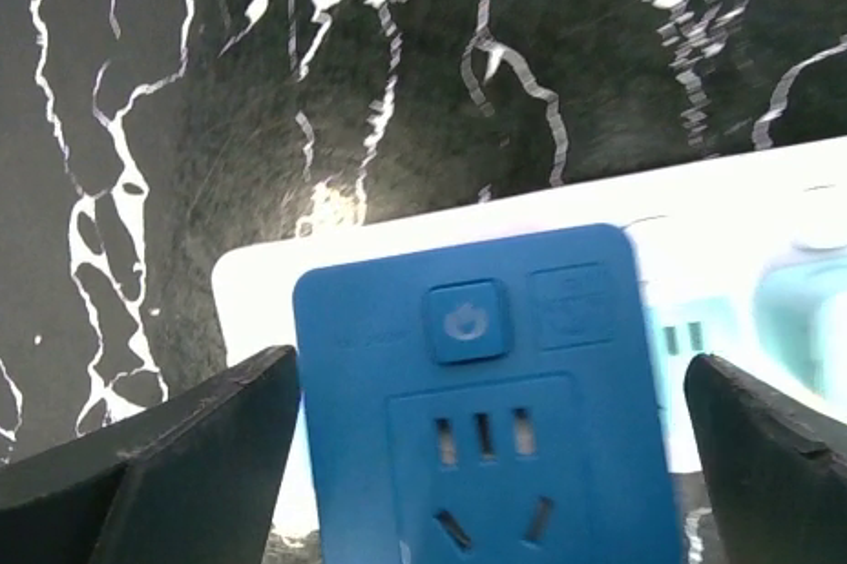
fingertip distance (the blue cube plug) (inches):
1.2
